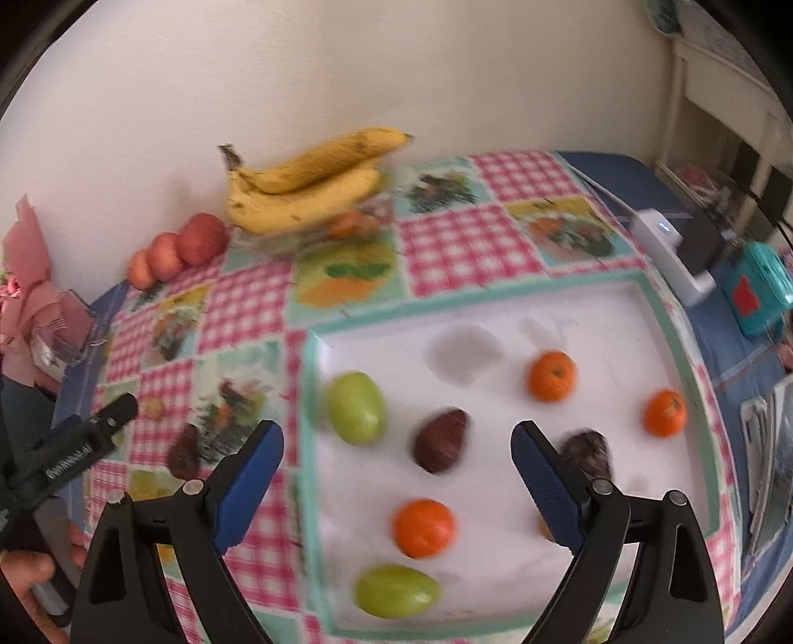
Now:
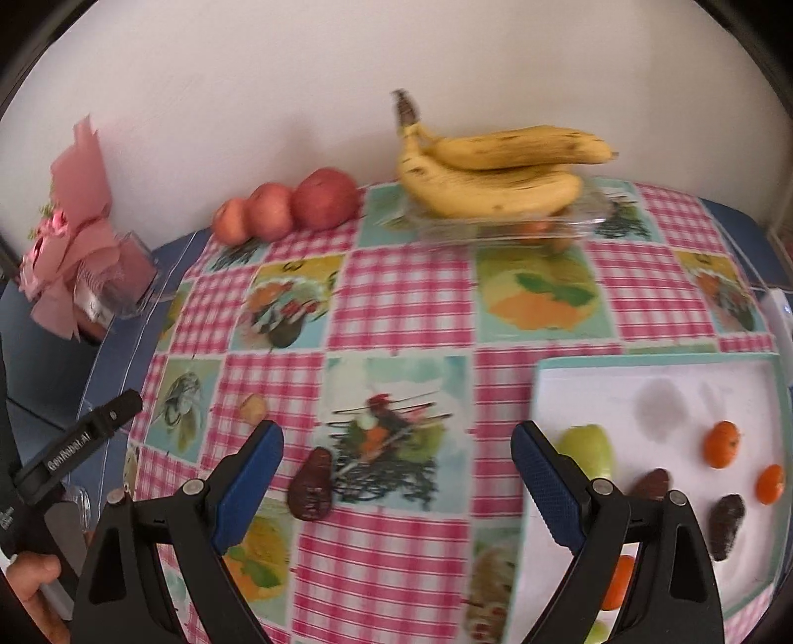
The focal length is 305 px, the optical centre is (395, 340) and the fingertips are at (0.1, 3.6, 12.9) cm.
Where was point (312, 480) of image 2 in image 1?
[185, 451]
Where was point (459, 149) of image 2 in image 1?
[270, 179]
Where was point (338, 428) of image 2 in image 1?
[202, 410]
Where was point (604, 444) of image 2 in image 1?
[368, 389]
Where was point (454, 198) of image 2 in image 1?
[261, 219]
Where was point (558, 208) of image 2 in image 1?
[353, 203]
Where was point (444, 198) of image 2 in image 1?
[254, 221]
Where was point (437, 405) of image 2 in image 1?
[260, 381]
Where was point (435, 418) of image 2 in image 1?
[260, 391]
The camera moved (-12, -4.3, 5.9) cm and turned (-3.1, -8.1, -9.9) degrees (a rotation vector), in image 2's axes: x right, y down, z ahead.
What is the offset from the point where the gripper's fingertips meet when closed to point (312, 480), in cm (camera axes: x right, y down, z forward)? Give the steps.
In image 1: (185, 451)
Lens distortion: significant, but it mostly cancels in the depth
Corrected for the turn = (185, 451) rotated by (3.1, 8.1, 9.9) degrees = (233, 394)
Disparity in y = 394 − 480 = -86 px
Pixels from centre = 394 − 340 = 54 px
Depth = (focal length × move down − pixels from centre × move ahead) / disparity = (305 × (-4.3) − 54 × 5.9) / (-86) = (-1311.5 − 318.6) / (-86) = -1630.1 / (-86) = 19.0 cm
Right of the camera ≈ -5.7 cm
Down from the camera ≈ 9.7 cm
From the fingertips = (right, down, depth) − fingertips = (-5.7, 9.7, 19.0) − (0.1, 3.6, 12.9) = (-5.8, 6.1, 6.1) cm
Between the fingers? no
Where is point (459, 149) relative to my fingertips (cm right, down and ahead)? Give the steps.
In image 1: (270, 179)
Lens distortion: too large to triangulate
Depth ≈ 22.5 cm
Right of the camera ≈ 5.7 cm
Down from the camera ≈ -16.7 cm
From the fingertips = (right, down, depth) − fingertips = (5.7, -16.7, 22.5) − (0.1, 3.6, 12.9) = (5.6, -20.3, 9.6) cm
Between the fingers? no
